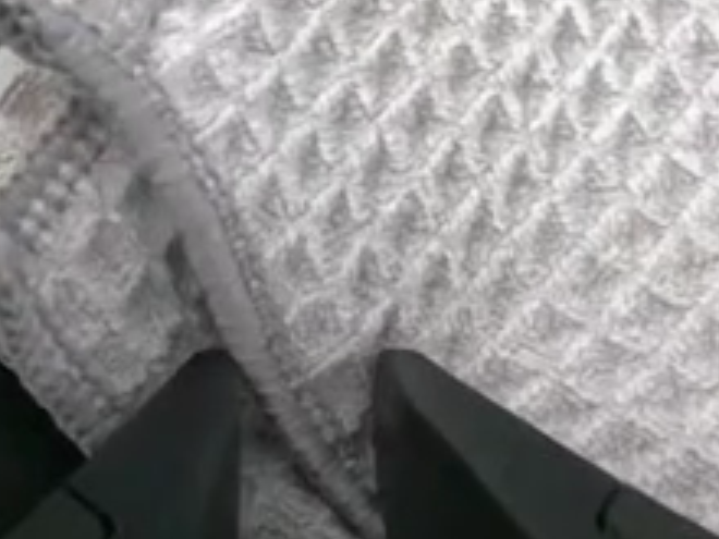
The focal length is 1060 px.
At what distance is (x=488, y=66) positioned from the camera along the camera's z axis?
0.428 feet

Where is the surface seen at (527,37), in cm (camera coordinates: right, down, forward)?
(2.0, -2.9, 13.4)

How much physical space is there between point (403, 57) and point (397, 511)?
0.179ft

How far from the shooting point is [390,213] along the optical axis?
0.122m

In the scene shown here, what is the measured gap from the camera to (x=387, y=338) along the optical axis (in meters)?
0.121

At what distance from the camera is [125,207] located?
0.361ft

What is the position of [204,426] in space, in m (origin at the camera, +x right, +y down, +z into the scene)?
(-0.013, 0.013, 0.086)

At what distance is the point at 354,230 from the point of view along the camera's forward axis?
0.119m

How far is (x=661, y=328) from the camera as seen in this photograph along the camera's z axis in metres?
0.133

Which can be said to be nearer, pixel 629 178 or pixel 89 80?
pixel 89 80

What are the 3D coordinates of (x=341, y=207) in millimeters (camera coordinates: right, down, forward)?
(-2, -7, 119)

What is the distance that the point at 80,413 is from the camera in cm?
11.0

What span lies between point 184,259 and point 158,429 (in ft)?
0.102

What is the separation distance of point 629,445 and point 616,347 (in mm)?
12

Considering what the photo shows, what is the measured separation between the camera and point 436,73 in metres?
0.128

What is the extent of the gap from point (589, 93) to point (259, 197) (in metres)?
0.048

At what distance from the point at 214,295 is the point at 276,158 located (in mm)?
17

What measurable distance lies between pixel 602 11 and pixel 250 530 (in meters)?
0.079

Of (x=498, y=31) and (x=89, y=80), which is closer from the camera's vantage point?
(x=89, y=80)

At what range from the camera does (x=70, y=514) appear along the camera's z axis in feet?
0.227
